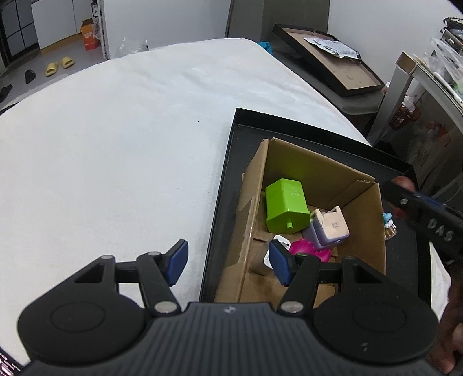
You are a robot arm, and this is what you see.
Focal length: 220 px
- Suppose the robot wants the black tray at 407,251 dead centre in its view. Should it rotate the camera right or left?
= right
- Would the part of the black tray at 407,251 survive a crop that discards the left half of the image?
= yes
